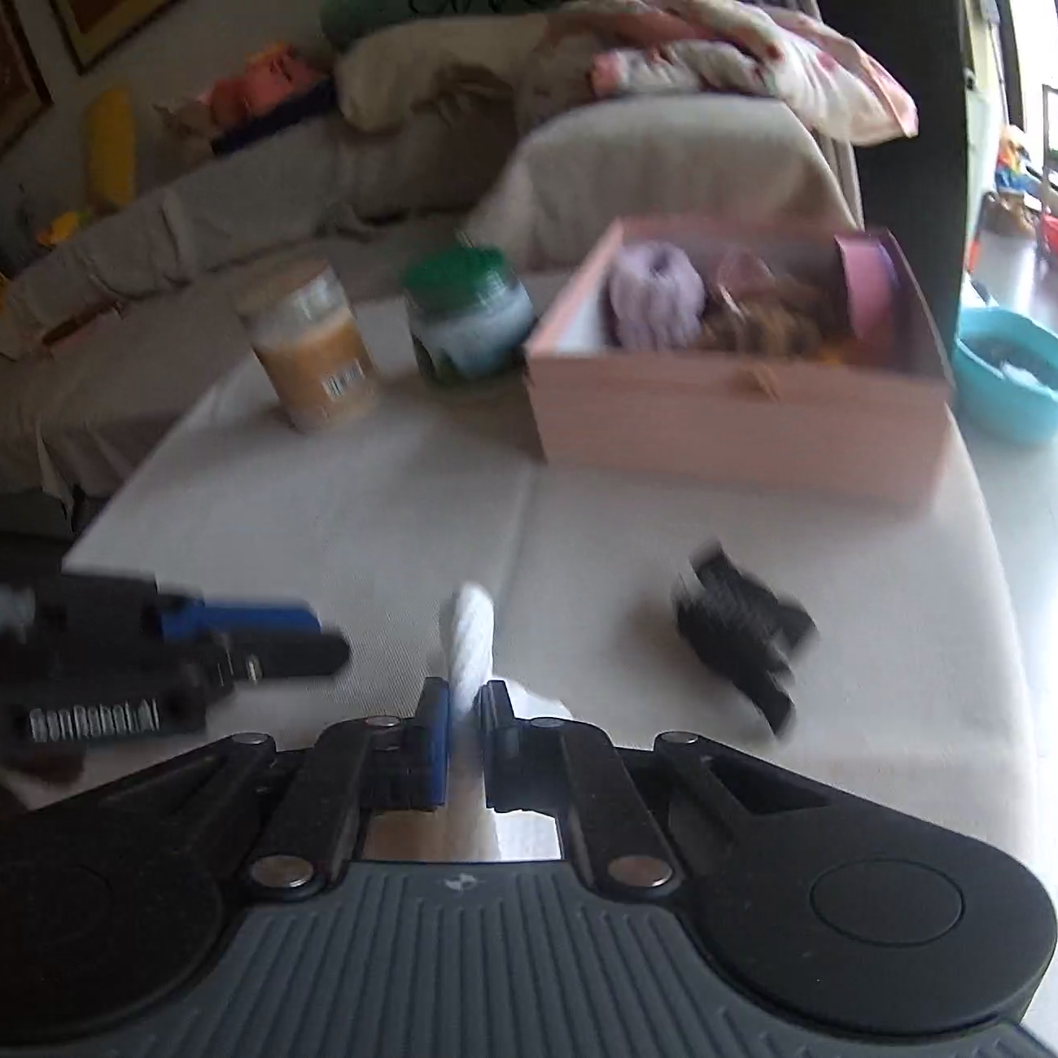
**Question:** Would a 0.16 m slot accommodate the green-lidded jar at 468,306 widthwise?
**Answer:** yes

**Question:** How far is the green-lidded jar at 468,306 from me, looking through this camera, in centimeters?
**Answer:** 33.6

